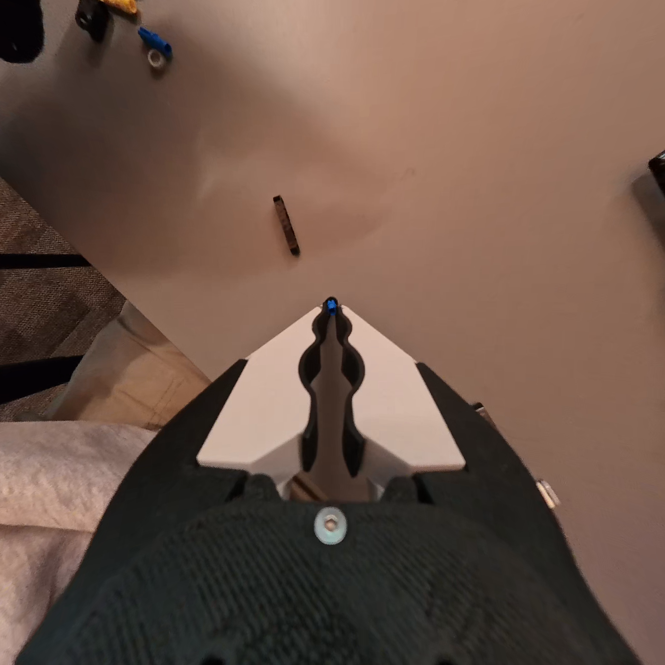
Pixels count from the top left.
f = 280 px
Which is closer to where the photo was taken from, the point at (517, 259) or the point at (373, 418)?
=> The point at (373, 418)
Need to know the nearer one: the point at (634, 138) or the point at (368, 359).
=> The point at (368, 359)
At what distance from the camera does the point at (153, 105) appear?
=> Roughly 14.6 centimeters
What's the depth of the point at (581, 422) in this frame?
=> Roughly 17.4 centimeters
camera to the point at (364, 74) distance pls
=> Roughly 13.7 centimeters
